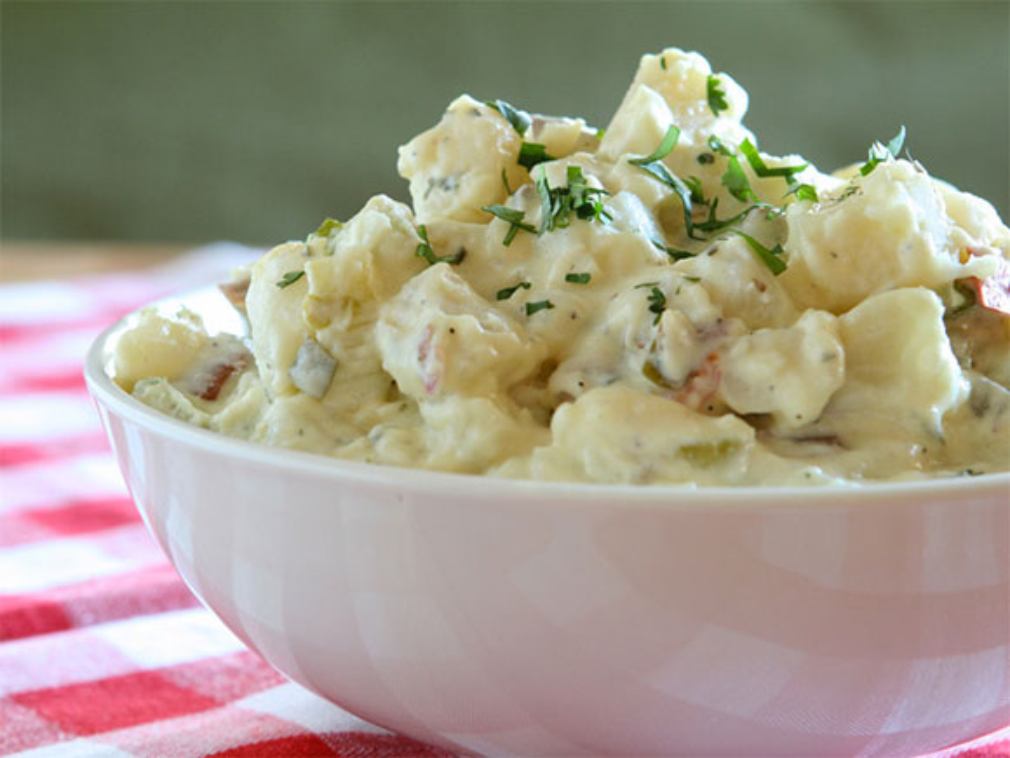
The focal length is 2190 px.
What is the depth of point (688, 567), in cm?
37.8
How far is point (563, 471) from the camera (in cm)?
39.7
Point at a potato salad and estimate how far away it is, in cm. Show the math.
Location: (617, 307)
Edges: (122, 342), (1007, 300)
Size in pixels = √((1007 − 122)² + (342 − 300)²) = 886 px
True size ≈ 17.5 cm
Depth = focal length × true size ÷ size in pixels = 2190 × 17.5 ÷ 886 = 43.3 cm
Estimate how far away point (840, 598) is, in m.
0.382
